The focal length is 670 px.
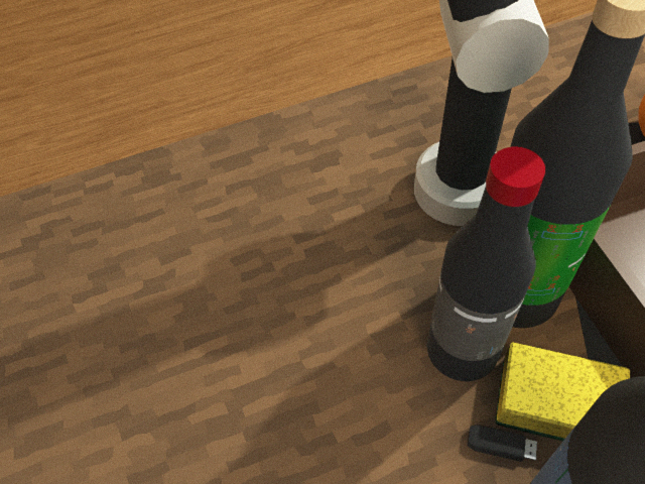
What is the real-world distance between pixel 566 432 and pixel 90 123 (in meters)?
1.634

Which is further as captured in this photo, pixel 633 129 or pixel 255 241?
pixel 633 129

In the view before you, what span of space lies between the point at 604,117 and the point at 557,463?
0.202 m

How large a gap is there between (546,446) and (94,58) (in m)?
1.839

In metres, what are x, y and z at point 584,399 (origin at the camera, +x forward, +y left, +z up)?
(0.499, -0.195, -0.118)

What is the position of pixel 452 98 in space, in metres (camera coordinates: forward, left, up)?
(0.540, -0.105, 0.116)

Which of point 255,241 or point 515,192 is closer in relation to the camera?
point 515,192

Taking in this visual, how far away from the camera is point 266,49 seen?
197.6 cm

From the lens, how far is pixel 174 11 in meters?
2.098

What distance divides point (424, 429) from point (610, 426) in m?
0.223

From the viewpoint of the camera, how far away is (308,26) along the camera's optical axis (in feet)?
6.658

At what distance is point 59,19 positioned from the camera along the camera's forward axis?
209.9cm

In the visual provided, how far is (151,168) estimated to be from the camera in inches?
27.17

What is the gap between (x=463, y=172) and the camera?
594 millimetres

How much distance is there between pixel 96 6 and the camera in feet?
6.986

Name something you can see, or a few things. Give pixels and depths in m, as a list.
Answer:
- plug (501, 443): 0.505 m
- bottle (487, 270): 0.420 m
- sponge (550, 389): 0.504 m

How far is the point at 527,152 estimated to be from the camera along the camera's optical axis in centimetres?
37.7
